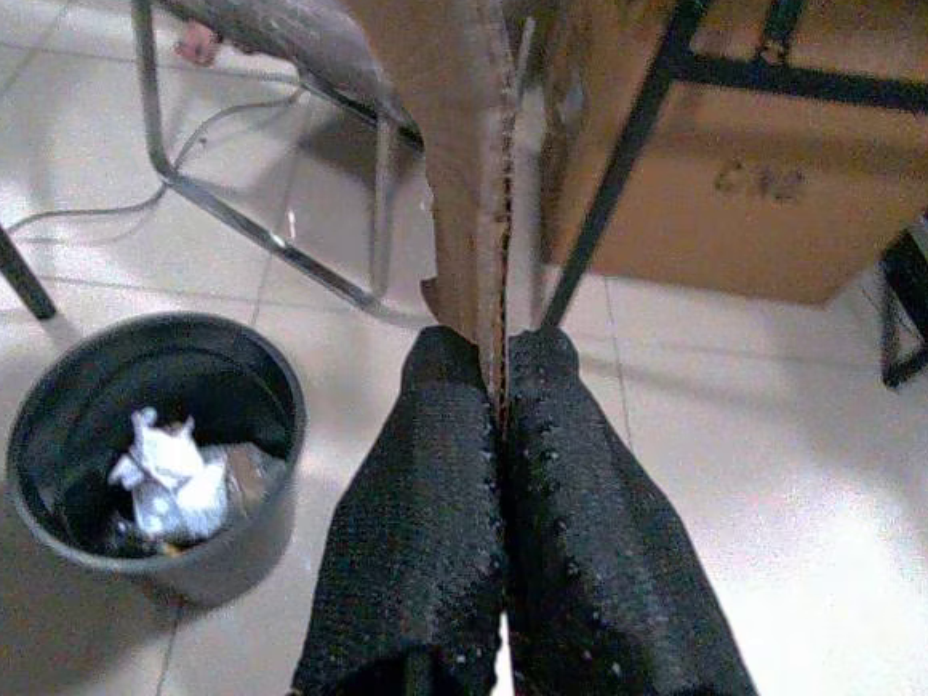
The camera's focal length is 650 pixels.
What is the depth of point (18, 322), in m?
0.874
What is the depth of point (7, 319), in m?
0.875
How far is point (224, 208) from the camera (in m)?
1.021
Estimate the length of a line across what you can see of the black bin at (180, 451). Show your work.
True size ≈ 24.3 cm
Edges: (24, 401), (293, 487)
Size in the image = √((293 - 24)² + (487 - 401)²) = 282 px
